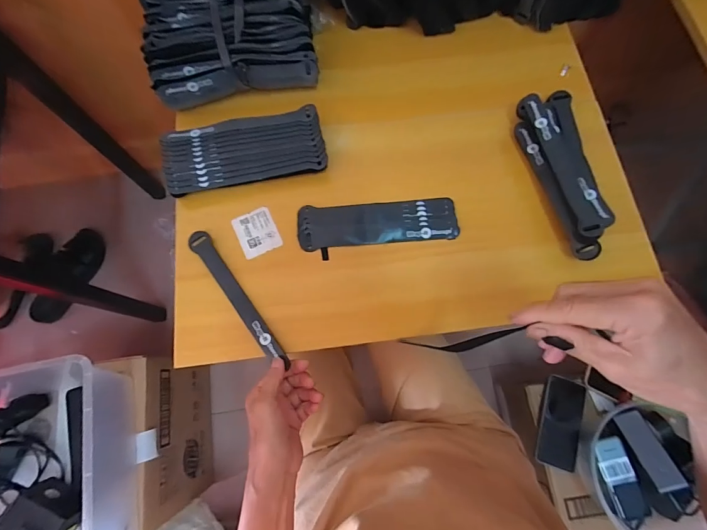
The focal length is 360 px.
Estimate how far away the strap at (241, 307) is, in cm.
42.4
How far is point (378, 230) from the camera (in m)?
0.453
